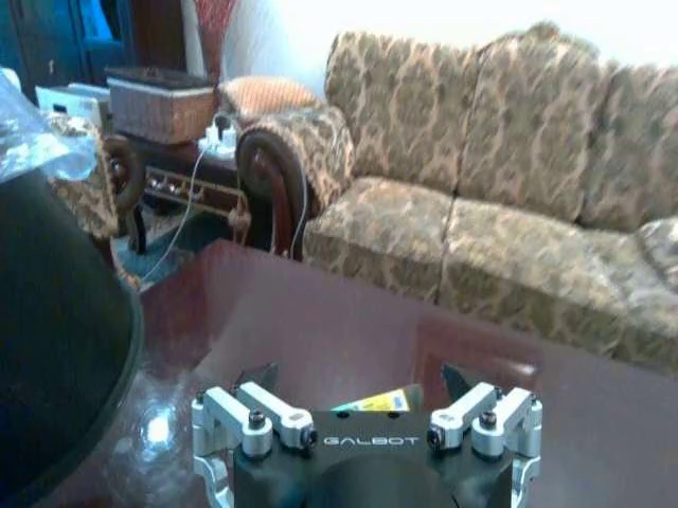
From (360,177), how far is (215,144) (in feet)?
2.344

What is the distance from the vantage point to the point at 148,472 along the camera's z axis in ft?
1.528

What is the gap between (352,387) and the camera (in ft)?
2.008

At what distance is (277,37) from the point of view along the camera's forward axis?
211.0cm

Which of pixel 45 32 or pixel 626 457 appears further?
pixel 45 32

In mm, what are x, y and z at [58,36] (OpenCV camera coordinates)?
(-1788, -1051, 2152)

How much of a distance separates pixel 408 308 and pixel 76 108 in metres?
1.903

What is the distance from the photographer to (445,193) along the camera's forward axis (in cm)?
168.3

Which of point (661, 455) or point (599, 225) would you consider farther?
point (599, 225)

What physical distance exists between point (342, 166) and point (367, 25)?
719 millimetres

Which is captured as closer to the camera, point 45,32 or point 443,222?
point 443,222

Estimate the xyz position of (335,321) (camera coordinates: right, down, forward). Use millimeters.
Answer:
(-16, 102, 758)

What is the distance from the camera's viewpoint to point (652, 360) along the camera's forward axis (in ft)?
3.328

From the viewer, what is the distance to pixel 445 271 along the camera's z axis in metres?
1.182

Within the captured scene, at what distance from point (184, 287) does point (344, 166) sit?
1.028 metres

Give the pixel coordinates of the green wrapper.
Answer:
(376, 400)

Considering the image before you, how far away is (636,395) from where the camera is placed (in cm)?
66.0

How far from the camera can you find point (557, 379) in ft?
2.210
